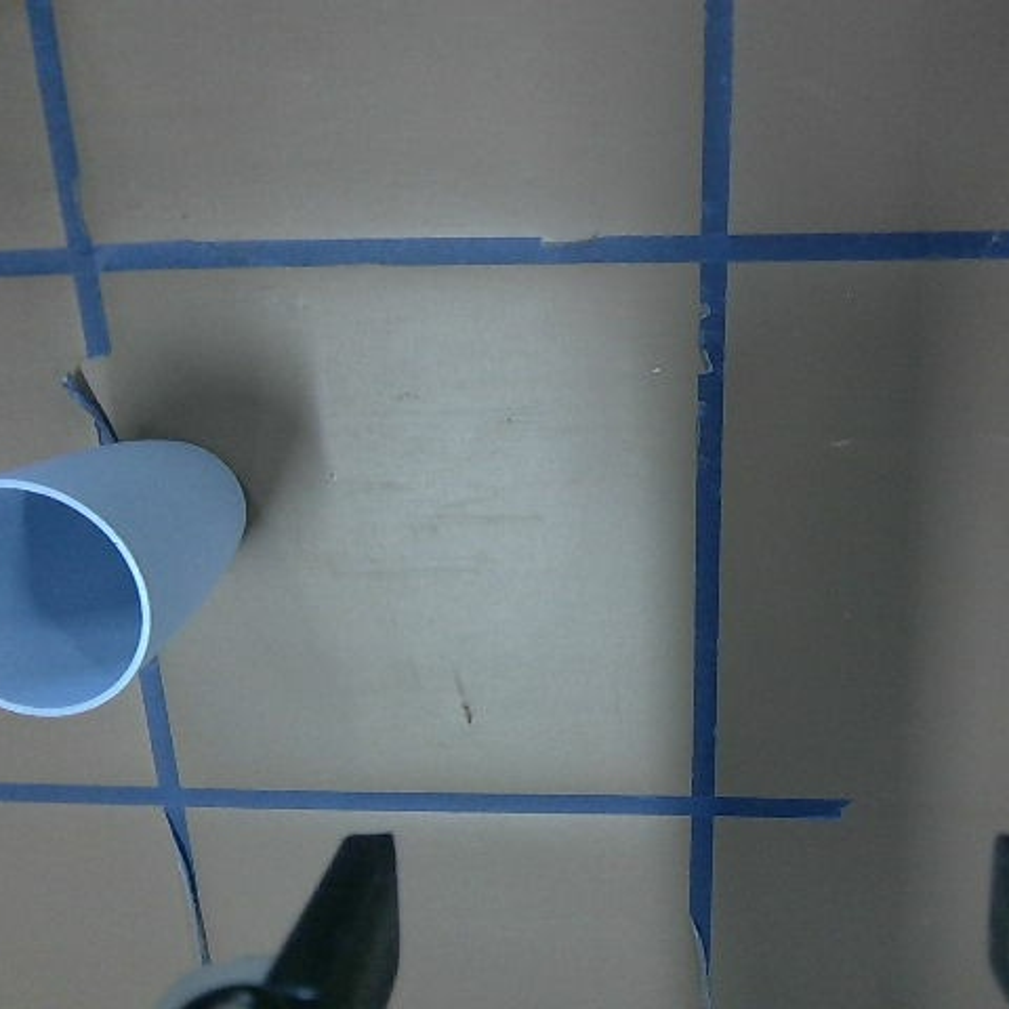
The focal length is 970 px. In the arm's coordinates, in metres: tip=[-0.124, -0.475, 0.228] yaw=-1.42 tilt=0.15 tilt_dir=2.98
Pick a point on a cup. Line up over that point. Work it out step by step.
Cup: at (165, 534)
Going straight down, the gripper lands at: (673, 502)
Error right in the image: about -0.167 m
Error up in the image: about 0.009 m (measured in the arm's xy plane; from this camera angle, the point appears below the landing spot)
Image right, in the arm's axes = (cos(yaw), sin(yaw)) = (cos(-1.42), sin(-1.42)) = (0.150, -0.989)
Image up, in the arm's axes = (-sin(yaw), cos(yaw)) = (0.989, 0.150)
Move = error right * image right + error up * image up = -0.167 * (0.150, -0.989) + 0.009 * (0.989, 0.150) = (-0.016, 0.167) m
Target = tip + move = (-0.124, -0.475) + (-0.016, 0.167) = (-0.140, -0.308) m
Distance to move = sqrt((-0.016)^2 + 0.167^2) = 0.168 m
Already lined up (within 0.02 m)? 0.168 >= 0.02, so no
